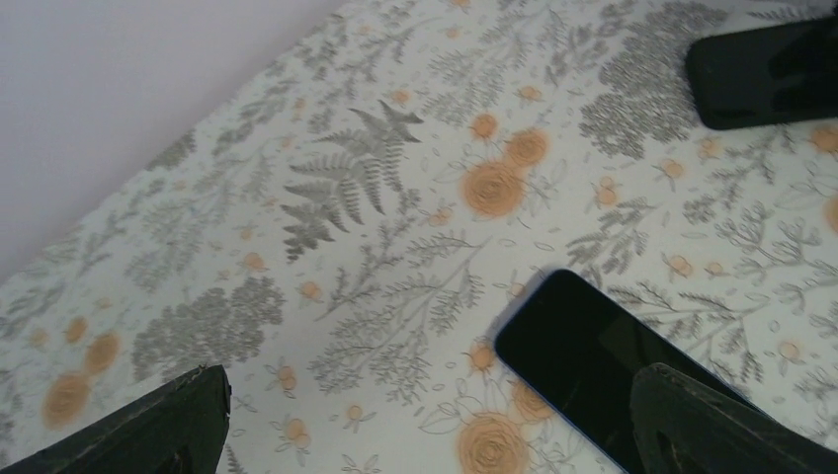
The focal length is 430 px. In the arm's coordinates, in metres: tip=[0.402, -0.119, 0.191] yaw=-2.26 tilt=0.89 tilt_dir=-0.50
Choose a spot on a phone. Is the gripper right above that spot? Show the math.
Phone: at (574, 345)
Spot straight below the gripper: (498, 417)
Offset right in the picture ≈ 0.048 m
Offset up in the picture ≈ 0.037 m
Picture right, in the arm's axes = (cos(yaw), sin(yaw)) = (cos(-2.26), sin(-2.26)) = (-0.636, -0.772)
Picture up, in the arm's axes = (-sin(yaw), cos(yaw)) = (0.772, -0.636)
Move = offset right × picture right + offset up × picture up = 0.048 × (-0.636, -0.772) + 0.037 × (0.772, -0.636) = (-0.002, -0.061) m
Target = tip + move = (0.402, -0.119) + (-0.002, -0.061) = (0.400, -0.180) m
Distance to move = √((-0.002)² + (-0.061)²) = 0.061 m
Lined up (within 0.02 m)? 0.061 ≥ 0.02, so no
